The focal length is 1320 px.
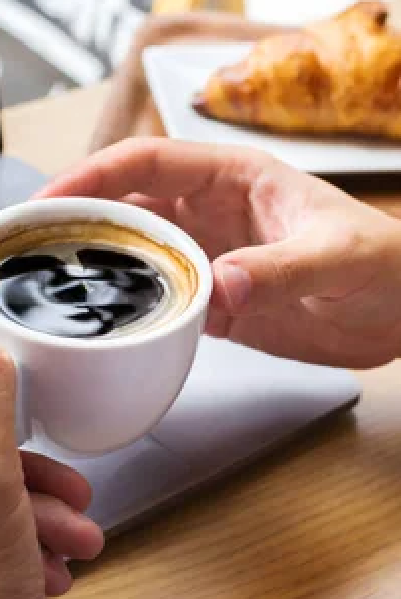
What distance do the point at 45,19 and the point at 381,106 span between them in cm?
83

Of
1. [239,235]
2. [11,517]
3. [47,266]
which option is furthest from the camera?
[239,235]

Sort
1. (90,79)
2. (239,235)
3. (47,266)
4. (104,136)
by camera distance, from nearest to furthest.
(47,266), (239,235), (104,136), (90,79)

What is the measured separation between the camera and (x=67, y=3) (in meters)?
1.63

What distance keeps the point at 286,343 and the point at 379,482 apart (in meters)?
0.09

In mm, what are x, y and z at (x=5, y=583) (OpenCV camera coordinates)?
(-74, 107, 497)

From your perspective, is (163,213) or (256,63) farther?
(256,63)

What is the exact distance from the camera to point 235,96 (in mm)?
957

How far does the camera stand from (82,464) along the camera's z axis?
0.64 meters

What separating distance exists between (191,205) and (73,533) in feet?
0.84

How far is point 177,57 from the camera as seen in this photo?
3.33 ft

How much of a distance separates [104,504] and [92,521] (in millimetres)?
36

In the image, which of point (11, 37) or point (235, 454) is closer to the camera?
point (235, 454)

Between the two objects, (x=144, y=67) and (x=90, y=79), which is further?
(x=90, y=79)

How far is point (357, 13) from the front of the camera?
3.31 feet

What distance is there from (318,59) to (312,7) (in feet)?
6.88

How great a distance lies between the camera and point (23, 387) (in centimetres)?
54

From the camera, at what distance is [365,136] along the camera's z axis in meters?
0.97

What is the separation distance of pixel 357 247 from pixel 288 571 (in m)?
0.17

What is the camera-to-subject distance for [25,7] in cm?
170

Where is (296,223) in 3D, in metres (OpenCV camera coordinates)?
(0.05, -0.04, 0.70)

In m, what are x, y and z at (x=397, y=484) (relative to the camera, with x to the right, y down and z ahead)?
(0.10, 0.10, 0.67)

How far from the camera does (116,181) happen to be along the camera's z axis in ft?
2.31
